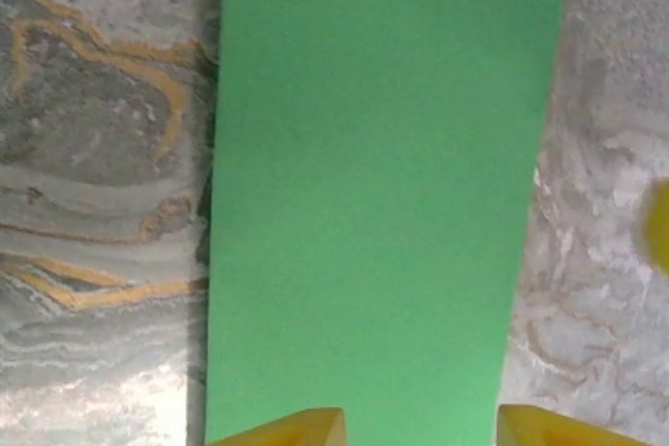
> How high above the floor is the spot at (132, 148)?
0.0 centimetres
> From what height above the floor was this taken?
11.1 centimetres
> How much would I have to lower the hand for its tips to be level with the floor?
5.5 centimetres
